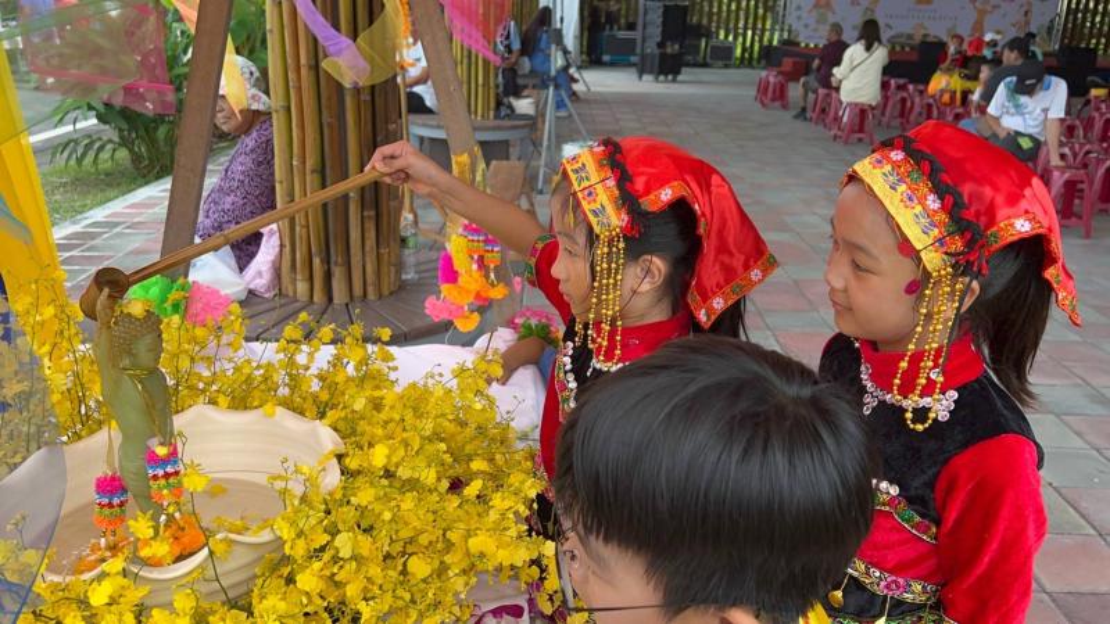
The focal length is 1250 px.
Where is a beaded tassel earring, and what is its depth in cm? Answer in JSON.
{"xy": [931, 348], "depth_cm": 147.6}
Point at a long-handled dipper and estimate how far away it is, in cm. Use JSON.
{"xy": [212, 244], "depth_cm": 136.7}
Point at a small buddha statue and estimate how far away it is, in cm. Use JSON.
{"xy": [135, 388], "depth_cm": 128.9}
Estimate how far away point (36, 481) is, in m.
1.039
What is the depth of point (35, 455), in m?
1.046
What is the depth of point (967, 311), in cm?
149.3
